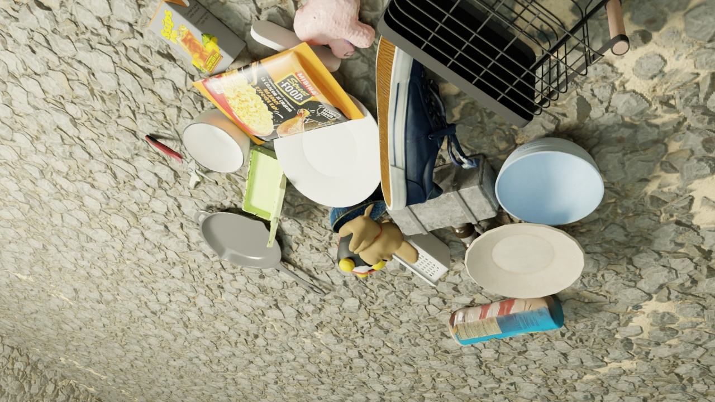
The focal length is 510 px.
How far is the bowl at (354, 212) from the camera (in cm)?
93.1
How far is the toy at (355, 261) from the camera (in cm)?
101.8
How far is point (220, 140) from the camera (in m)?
0.87
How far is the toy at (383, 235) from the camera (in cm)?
91.0
